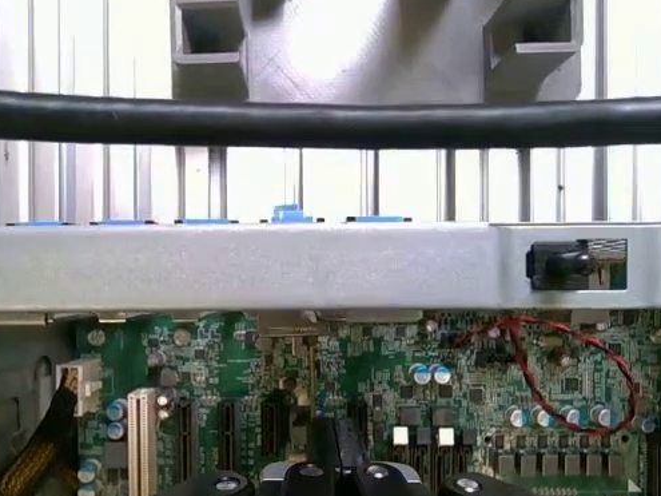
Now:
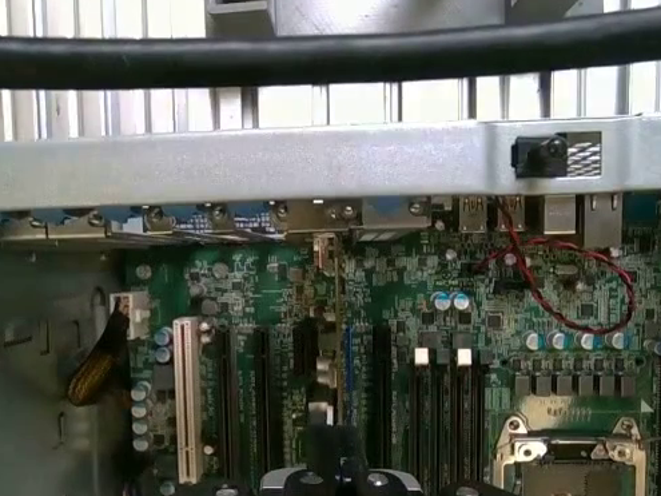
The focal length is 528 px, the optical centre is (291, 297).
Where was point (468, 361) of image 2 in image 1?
[450, 441]
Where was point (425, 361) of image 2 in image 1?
[404, 441]
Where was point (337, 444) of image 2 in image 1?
on the gripper
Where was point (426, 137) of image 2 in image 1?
[430, 240]
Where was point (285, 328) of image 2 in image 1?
[252, 400]
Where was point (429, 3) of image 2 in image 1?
[406, 58]
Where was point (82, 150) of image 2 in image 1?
[10, 243]
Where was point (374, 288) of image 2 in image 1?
[349, 358]
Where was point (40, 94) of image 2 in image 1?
out of view
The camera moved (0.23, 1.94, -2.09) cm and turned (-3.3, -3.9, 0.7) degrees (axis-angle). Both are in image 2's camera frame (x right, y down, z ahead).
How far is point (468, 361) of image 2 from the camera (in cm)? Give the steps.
Match in image 1: (450, 441)
Lens distortion: small
Corrected for the turn = (450, 441) rotated by (3.3, 3.9, -0.7) degrees = (489, 410)
Shift in y = 410 - 361 = 49 px
Pixels from centre = 410 - 297 = 113 px
Depth = (focal length * move down - pixels from centre * move ahead) / shift = (528 * 1.94 - 113 * (-2.09)) / 49 = (1024.32 - (-236.17)) / 49 = 1260.49 / 49 = 25.7 cm
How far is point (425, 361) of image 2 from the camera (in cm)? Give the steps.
Match in image 1: (404, 441)
Lens distortion: small
Corrected for the turn = (404, 441) rotated by (3.3, 3.9, -0.7) degrees = (442, 409)
Shift in y = 409 - 361 = 48 px
Pixels from centre = 409 - 297 = 112 px
Depth = (focal length * move down - pixels from centre * move ahead) / shift = (528 * 1.94 - 112 * (-2.09)) / 48 = (1024.32 - (-234.08)) / 48 = 1258.4 / 48 = 26.2 cm
